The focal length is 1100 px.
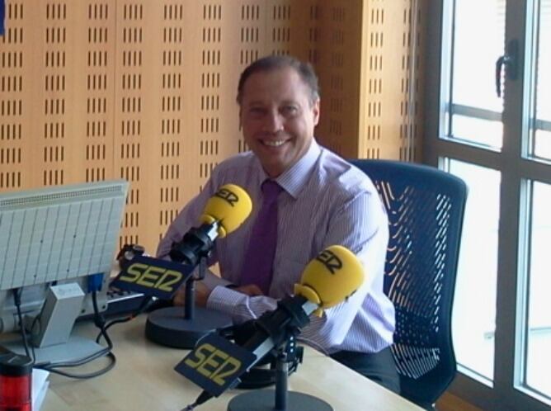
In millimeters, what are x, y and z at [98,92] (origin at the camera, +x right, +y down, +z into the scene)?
(-595, -378, 3693)

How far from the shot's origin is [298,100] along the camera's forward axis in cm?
272

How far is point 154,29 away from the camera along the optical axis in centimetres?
376

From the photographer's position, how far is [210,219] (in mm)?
2176

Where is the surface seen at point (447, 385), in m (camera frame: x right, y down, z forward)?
(0.42, 0.44, 2.67)

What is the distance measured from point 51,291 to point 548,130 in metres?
1.79

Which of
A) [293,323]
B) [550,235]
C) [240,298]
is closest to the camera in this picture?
[293,323]

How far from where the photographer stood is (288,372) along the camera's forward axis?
207 cm

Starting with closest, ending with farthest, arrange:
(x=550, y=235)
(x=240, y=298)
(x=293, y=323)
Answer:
(x=293, y=323), (x=240, y=298), (x=550, y=235)

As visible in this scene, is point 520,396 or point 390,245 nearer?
point 390,245

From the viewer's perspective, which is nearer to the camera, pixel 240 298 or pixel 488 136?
pixel 240 298

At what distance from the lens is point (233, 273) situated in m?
2.81

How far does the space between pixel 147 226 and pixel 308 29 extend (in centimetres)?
95

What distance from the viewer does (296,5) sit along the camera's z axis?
4.03m

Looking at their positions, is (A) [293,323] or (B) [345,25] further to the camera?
(B) [345,25]

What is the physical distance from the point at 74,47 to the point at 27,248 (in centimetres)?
163

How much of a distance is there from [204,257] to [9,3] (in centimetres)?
160

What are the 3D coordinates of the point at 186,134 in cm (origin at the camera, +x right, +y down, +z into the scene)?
(-31, -25, 389)

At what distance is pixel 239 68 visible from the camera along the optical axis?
3951 millimetres

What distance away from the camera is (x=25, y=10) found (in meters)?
3.51

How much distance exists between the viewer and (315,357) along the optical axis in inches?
90.0

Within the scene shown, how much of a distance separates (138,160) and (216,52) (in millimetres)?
474

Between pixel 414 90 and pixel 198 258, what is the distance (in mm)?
1996
